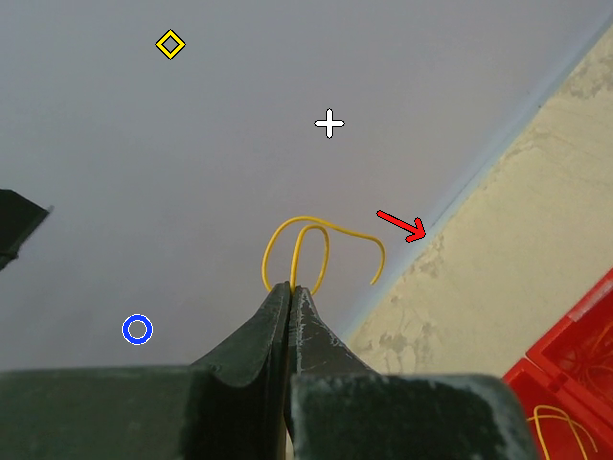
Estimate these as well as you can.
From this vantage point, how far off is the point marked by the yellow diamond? Roughly 43.5 cm.
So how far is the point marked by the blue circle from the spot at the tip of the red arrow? Roughly 45.8 cm.
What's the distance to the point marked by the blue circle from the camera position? Roughly 52.4 cm.
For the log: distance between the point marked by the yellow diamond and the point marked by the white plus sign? Roughly 22.2 cm.
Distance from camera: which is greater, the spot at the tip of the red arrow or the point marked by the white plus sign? The spot at the tip of the red arrow.
